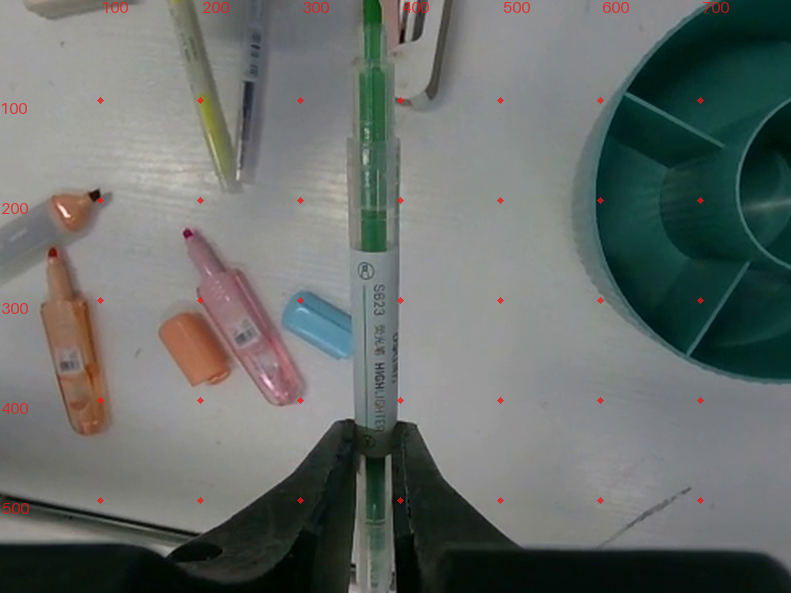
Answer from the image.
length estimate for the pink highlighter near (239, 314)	0.11 m
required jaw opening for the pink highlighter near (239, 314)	0.03 m
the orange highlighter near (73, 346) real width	0.03 m
